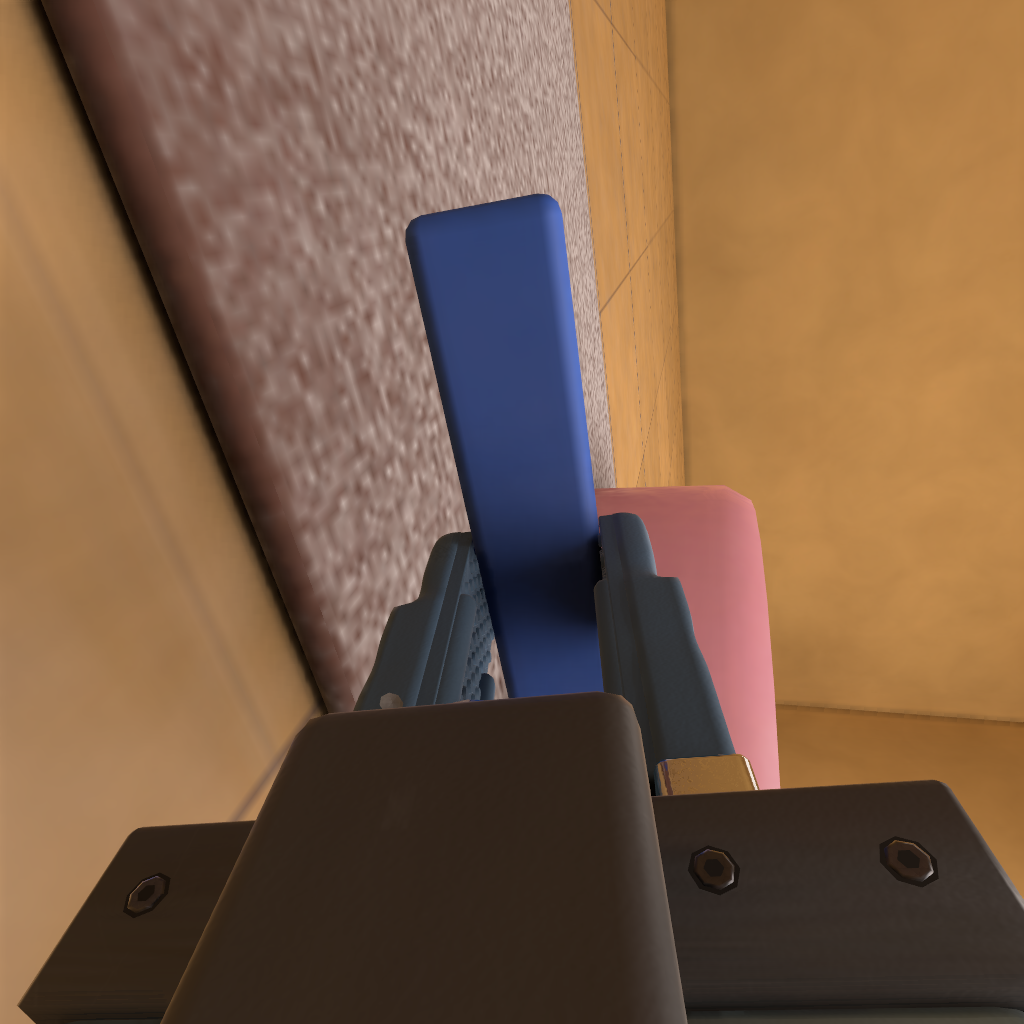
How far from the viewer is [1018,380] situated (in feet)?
9.30

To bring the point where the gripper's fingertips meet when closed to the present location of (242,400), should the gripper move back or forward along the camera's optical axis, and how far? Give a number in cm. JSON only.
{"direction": "forward", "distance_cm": 4.2}

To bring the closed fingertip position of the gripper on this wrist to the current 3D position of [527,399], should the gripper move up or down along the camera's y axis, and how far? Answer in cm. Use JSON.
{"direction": "up", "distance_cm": 3.8}

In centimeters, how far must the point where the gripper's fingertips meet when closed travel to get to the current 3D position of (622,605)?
4.3

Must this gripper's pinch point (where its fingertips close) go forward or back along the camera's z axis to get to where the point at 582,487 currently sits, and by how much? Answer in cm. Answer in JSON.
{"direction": "back", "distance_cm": 2.2}

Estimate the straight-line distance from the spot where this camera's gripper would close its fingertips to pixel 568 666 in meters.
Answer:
0.03

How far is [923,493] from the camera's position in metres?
3.19

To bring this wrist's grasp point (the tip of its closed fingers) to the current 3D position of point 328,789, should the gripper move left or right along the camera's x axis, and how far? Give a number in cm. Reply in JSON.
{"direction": "left", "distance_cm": 2.3}

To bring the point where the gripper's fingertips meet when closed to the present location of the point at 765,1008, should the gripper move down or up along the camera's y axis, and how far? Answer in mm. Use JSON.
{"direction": "down", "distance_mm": 27}

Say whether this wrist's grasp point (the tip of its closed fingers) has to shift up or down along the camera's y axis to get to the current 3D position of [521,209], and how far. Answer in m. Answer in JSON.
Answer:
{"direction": "up", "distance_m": 0.069}

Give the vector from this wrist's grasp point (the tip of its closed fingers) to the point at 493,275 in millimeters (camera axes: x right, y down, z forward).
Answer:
(-12, -59, -42)

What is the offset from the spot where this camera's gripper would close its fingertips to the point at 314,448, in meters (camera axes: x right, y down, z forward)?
(-0.083, -0.039, 0.076)

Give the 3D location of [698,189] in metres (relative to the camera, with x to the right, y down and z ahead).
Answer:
(0.851, -1.472, 2.815)

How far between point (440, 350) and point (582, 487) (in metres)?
0.04

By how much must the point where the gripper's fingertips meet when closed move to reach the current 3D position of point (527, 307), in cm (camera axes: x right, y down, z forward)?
(-0.5, -5.4, -3.9)

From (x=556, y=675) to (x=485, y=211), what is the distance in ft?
0.36

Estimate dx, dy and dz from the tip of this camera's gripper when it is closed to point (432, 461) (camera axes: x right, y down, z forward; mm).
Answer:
(-51, -42, 173)

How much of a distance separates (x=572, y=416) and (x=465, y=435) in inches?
0.90

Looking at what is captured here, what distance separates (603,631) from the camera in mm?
111

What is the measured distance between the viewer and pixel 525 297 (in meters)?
0.12
